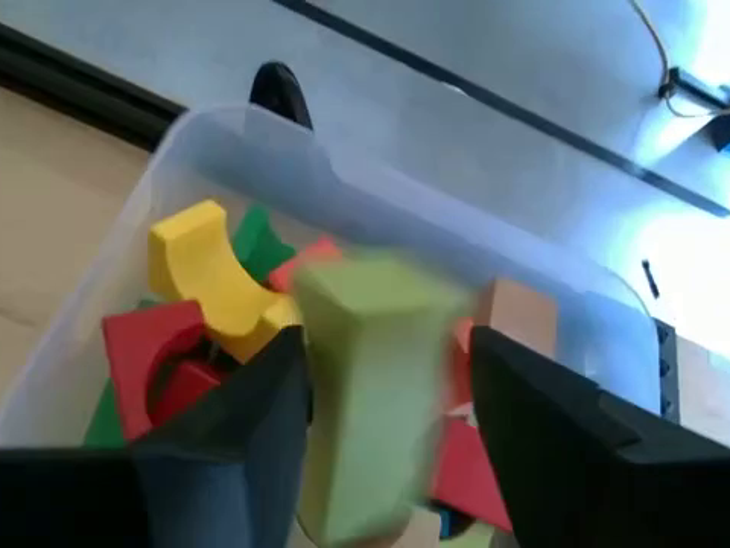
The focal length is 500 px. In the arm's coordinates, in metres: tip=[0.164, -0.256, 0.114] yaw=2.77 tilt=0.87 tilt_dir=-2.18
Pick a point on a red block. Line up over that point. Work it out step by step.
Red block: at (151, 334)
Spot straight below the gripper: (389, 355)
Gap right in the picture ≈ -0.057 m
Gap up in the picture ≈ 0.019 m
Picture right, in the arm's axes = (cos(yaw), sin(yaw)) = (cos(2.77), sin(2.77)) = (-0.932, 0.363)
Picture up, in the arm's axes = (-sin(yaw), cos(yaw)) = (-0.363, -0.932)
Move = gap right × picture right + gap up × picture up = -0.057 × (-0.932, 0.363) + 0.019 × (-0.363, -0.932) = (0.046, -0.038) m
Target = tip + move = (0.164, -0.256) + (0.046, -0.038) = (0.210, -0.294) m
Length of the move = √(0.046² + (-0.038)²) = 0.060 m
Already lined up (within 0.02 m)? 0.060 ≥ 0.02, so no
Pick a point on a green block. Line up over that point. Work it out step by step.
Green block: at (374, 484)
Spot straight below the gripper: (389, 355)
Gap right in the picture ≈ 0.000 m
Gap up in the picture ≈ -0.026 m
Picture right, in the arm's axes = (cos(yaw), sin(yaw)) = (cos(2.77), sin(2.77)) = (-0.932, 0.363)
Picture up, in the arm's axes = (-sin(yaw), cos(yaw)) = (-0.363, -0.932)
Move = gap right × picture right + gap up × picture up = 0.000 × (-0.932, 0.363) + (-0.026) × (-0.363, -0.932) = (0.009, 0.024) m
Target = tip + move = (0.164, -0.256) + (0.009, 0.024) = (0.173, -0.232) m
Length of the move = √(0.009² + 0.024²) = 0.026 m
Already lined up (within 0.02 m)? 0.026 ≥ 0.02, so no
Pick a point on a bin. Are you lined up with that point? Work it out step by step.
Bin: at (242, 159)
Spot straight below the gripper: (389, 355)
Gap right in the picture ≈ -0.036 m
Gap up in the picture ≈ 0.097 m
Picture right, in the arm's axes = (cos(yaw), sin(yaw)) = (cos(2.77), sin(2.77)) = (-0.932, 0.363)
Picture up, in the arm's axes = (-sin(yaw), cos(yaw)) = (-0.363, -0.932)
Move = gap right × picture right + gap up × picture up = -0.036 × (-0.932, 0.363) + 0.097 × (-0.363, -0.932) = (-0.002, -0.103) m
Target = tip + move = (0.164, -0.256) + (-0.002, -0.103) = (0.162, -0.359) m
Length of the move = √((-0.002)² + (-0.103)²) = 0.103 m
Lined up (within 0.02 m)? 0.103 ≥ 0.02, so no
